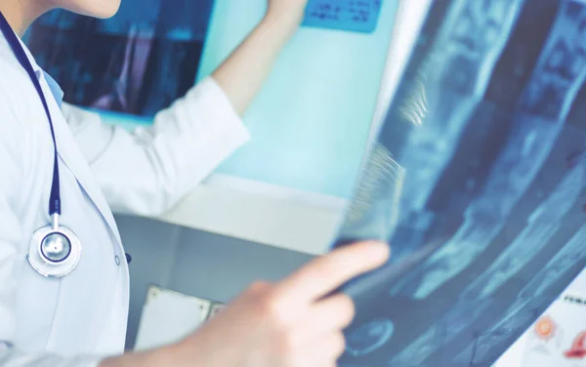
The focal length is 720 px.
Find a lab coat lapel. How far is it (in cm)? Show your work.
Pixel: (82, 171)
Edges: (54, 101), (121, 242)
Apparent size = √((121 - 54)² + (242 - 101)²) = 156 px
True size ≈ 16.2 cm
Depth = focal length · true size / apparent size = 720 · 16.2 / 156 = 74.8 cm
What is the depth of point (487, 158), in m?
0.575
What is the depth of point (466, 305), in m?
0.612
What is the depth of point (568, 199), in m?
0.601
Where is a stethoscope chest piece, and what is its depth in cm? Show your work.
Pixel: (54, 250)
Edges: (50, 276), (58, 216)
Apparent size = √((58 - 50)² + (276 - 216)²) = 61 px
True size ≈ 5.7 cm
Depth = focal length · true size / apparent size = 720 · 5.7 / 61 = 67.3 cm
